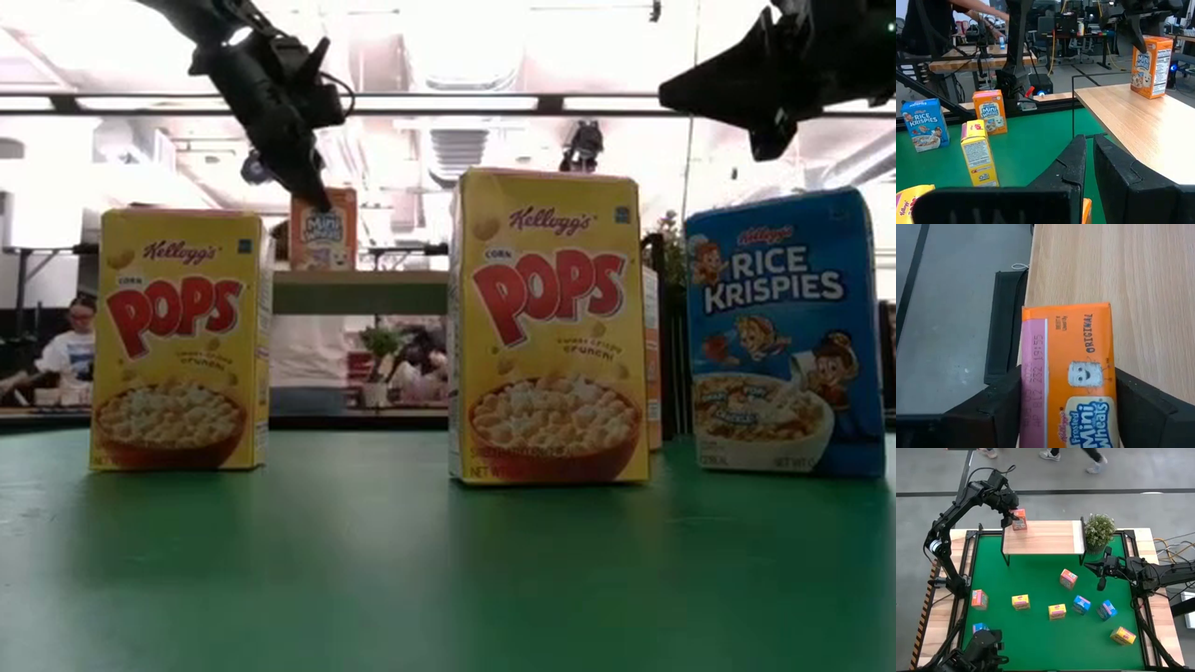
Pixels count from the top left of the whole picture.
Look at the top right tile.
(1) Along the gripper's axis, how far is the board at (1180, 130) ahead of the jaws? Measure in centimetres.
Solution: Still 19.4 centimetres.
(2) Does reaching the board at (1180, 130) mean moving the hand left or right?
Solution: Right, as far as I can tell.
